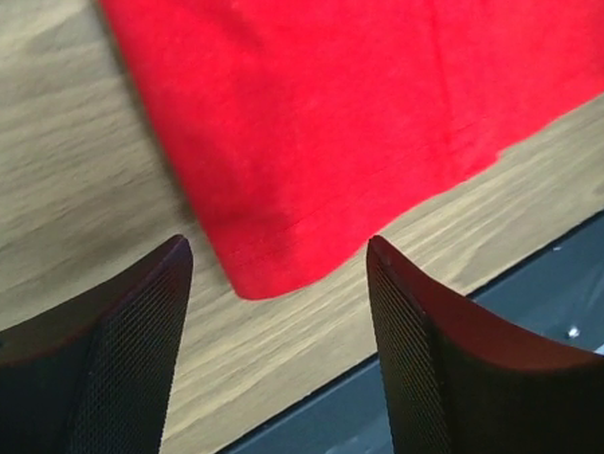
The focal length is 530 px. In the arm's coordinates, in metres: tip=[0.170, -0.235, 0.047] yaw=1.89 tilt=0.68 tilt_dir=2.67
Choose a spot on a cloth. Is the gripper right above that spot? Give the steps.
Cloth: at (342, 26)
Going straight down, the gripper lands at: (236, 209)
Offset right in the picture ≈ 0.042 m
Offset up in the picture ≈ 0.054 m
Picture right, in the arm's axes = (cos(yaw), sin(yaw)) = (cos(1.89), sin(1.89)) = (-0.314, 0.949)
Picture up, in the arm's axes = (-sin(yaw), cos(yaw)) = (-0.949, -0.314)
Move = offset right · picture right + offset up · picture up = 0.042 · (-0.314, 0.949) + 0.054 · (-0.949, -0.314) = (-0.064, 0.023) m
Target = tip + move = (0.170, -0.235) + (-0.064, 0.023) = (0.106, -0.212) m
Length of the move = √((-0.064)² + 0.023²) = 0.068 m
Lined up (within 0.02 m)? 0.068 ≥ 0.02, so no
